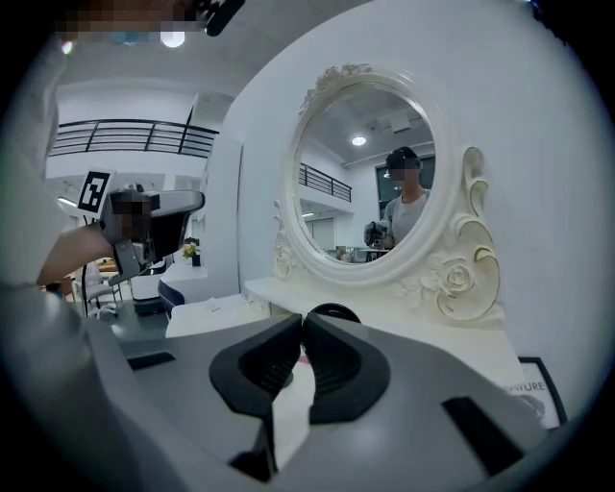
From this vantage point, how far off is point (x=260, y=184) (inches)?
31.4 inches

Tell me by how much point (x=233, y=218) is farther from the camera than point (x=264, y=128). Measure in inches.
11.5 inches

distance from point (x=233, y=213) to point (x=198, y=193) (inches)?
39.5 inches

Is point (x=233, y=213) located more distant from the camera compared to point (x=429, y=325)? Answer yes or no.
yes

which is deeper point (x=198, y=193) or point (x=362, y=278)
point (x=362, y=278)

